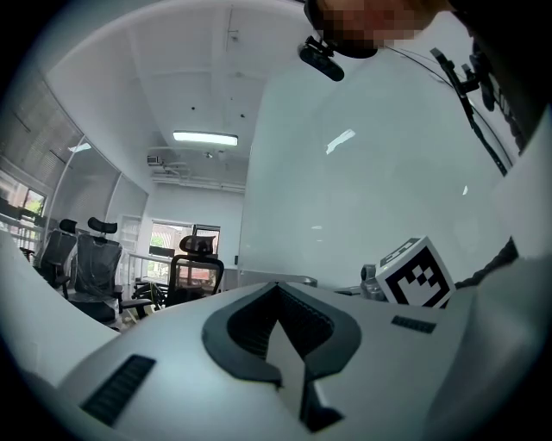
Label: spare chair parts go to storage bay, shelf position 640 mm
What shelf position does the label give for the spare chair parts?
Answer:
640 mm
Tell me the distance between the camera and the point at (201, 161). Answer in meters.
Answer:
3.42 meters
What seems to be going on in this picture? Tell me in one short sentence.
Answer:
Someone seems to be holding or setting up a gripper device in an office-like room, with no object in its jaws.
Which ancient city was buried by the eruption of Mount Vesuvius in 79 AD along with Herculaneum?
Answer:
Pompeii
From where this photo was taken, how far away is the point at (218, 206)? Answer in meters.
Answer:
3.59 meters
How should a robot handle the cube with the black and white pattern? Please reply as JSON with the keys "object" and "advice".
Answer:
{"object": "cube with black and white pattern", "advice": "Hold it gently by its edges and avoid covering or scratching the printed pattern."}
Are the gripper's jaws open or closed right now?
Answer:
They look partly open.
